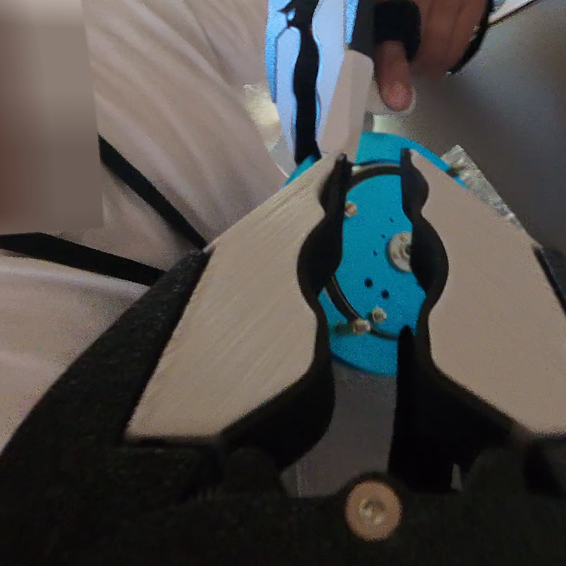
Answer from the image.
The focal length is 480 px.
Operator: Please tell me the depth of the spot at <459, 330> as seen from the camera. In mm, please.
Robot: Approximately 75 mm
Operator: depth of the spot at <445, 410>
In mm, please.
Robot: Approximately 71 mm
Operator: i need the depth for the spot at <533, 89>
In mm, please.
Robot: Approximately 305 mm
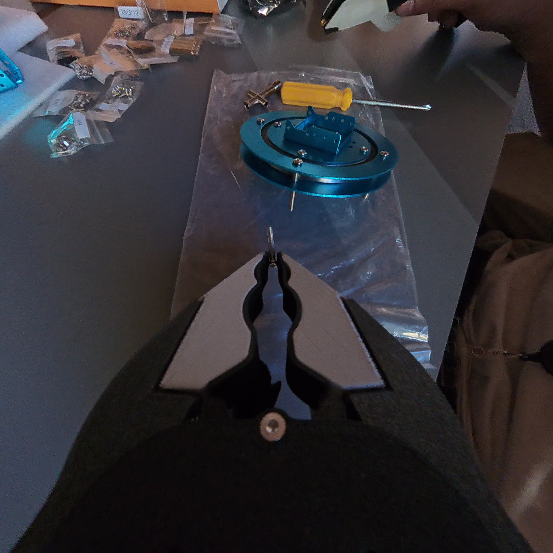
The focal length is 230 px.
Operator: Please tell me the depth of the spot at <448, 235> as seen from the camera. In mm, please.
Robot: Approximately 183 mm
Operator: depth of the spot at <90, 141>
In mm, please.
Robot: Approximately 225 mm
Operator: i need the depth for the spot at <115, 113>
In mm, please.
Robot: Approximately 238 mm
